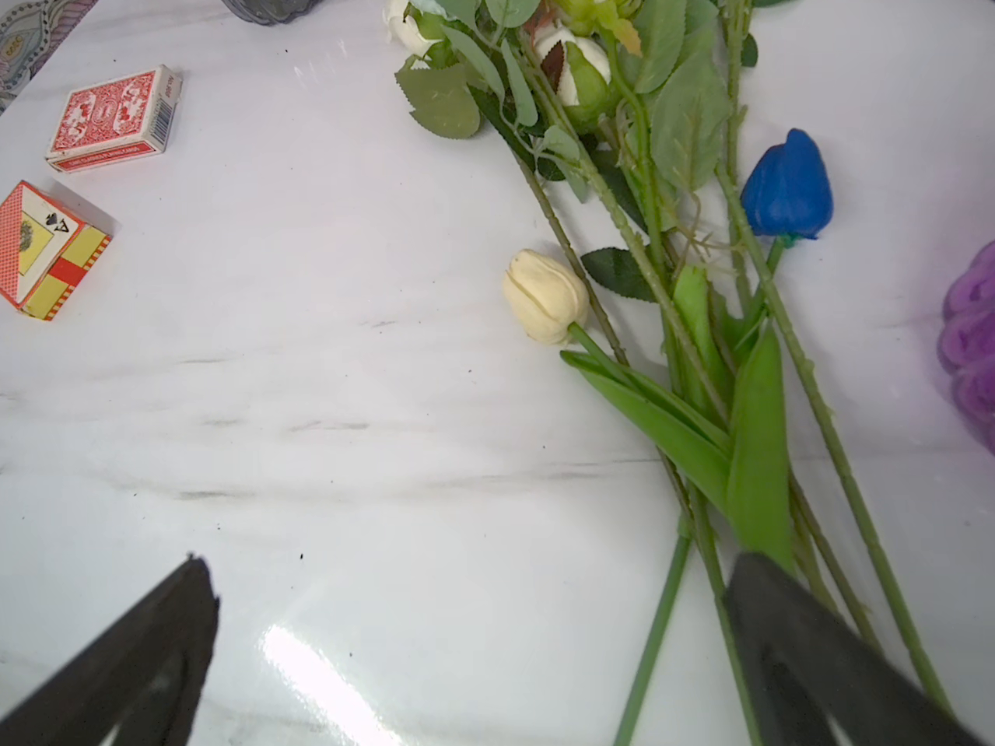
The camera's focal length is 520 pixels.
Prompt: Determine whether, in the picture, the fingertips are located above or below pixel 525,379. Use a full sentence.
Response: The fingertips appear below pixel 525,379 in the picture.

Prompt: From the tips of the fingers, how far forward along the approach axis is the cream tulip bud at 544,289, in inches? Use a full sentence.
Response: The along-axis distance from the fingertips to the cream tulip bud at 544,289 works out to 5.9 in.

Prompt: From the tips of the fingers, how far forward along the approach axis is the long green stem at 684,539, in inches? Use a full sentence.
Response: The along-axis distance from the fingertips to the long green stem at 684,539 works out to 3.4 in.

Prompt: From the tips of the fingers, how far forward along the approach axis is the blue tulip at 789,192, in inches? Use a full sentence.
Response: The along-axis distance from the fingertips to the blue tulip at 789,192 works out to 6.1 in.

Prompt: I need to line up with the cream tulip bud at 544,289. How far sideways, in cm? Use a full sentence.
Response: With respect to the gripper tips, the lateral displacement of the cream tulip bud at 544,289 is 3.3 cm to the right.

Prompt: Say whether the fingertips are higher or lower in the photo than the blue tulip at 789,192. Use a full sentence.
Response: In the photo, the fingertips appear lower than the blue tulip at 789,192.

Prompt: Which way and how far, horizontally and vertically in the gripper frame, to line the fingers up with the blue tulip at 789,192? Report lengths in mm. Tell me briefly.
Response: Move 134 mm to the right and 28 mm up.

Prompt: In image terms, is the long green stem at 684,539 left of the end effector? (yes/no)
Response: No

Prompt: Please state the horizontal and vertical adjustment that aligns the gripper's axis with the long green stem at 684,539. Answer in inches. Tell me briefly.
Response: Go 3.4 in to the right and 3.4 in down.

